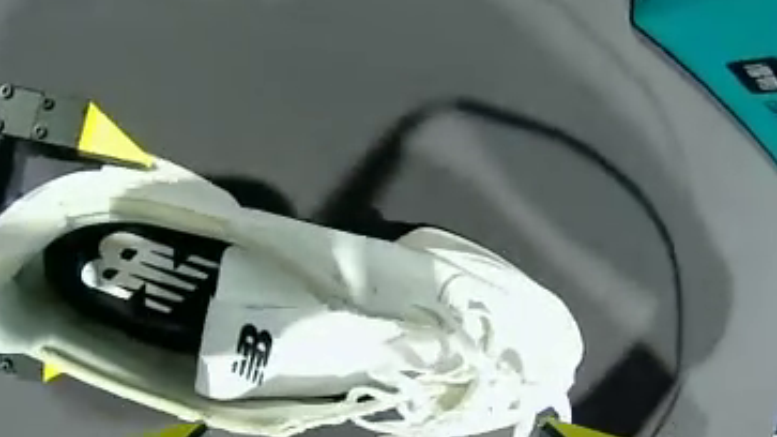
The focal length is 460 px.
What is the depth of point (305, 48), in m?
0.22
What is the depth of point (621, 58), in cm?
28.1
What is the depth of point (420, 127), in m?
0.24
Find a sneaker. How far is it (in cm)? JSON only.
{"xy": [221, 313], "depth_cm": 13.4}
